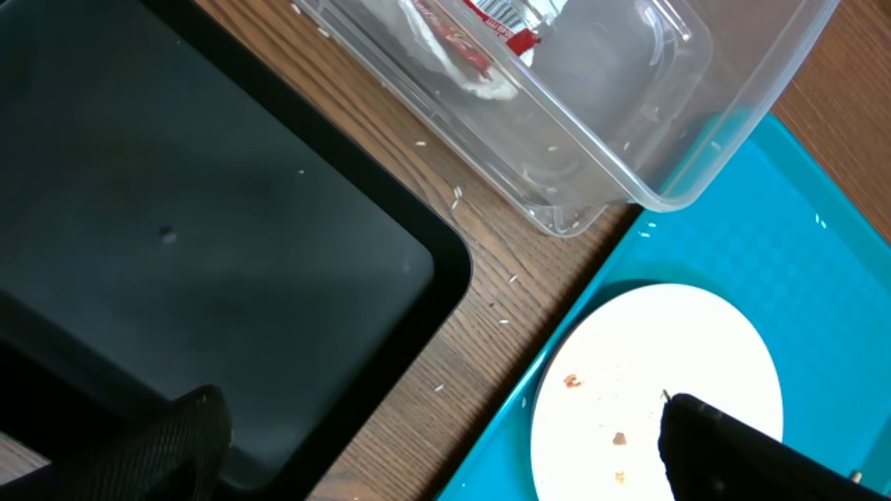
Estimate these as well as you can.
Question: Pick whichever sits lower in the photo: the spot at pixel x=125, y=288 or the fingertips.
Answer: The fingertips

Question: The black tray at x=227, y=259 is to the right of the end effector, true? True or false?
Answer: False

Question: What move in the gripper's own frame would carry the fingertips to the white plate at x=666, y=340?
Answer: Right: 14.8 centimetres, down: 11.5 centimetres and forward: 17.6 centimetres

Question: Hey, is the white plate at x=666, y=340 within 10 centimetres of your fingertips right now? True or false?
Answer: False

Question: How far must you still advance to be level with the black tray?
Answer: Approx. 14.1 centimetres

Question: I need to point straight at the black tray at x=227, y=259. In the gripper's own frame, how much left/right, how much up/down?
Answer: Left: 11.6 centimetres and down: 3.6 centimetres

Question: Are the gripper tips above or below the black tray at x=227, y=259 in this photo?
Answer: Below

